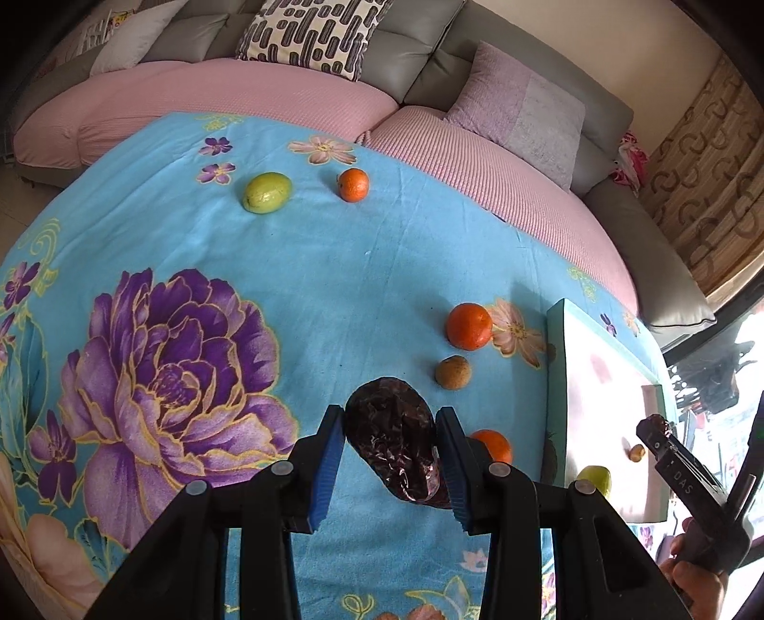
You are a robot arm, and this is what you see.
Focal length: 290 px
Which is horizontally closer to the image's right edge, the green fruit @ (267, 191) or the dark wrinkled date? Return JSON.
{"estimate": "the dark wrinkled date"}

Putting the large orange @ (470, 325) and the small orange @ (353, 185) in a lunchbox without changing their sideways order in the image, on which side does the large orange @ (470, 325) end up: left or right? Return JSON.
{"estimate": "right"}

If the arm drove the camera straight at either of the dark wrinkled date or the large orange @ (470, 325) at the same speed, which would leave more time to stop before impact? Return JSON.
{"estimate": "the large orange"}

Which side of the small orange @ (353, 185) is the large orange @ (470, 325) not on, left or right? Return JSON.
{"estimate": "left"}

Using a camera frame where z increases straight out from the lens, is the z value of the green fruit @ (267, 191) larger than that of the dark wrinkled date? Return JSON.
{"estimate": "yes"}

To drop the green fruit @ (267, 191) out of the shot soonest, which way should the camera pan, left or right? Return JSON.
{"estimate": "right"}

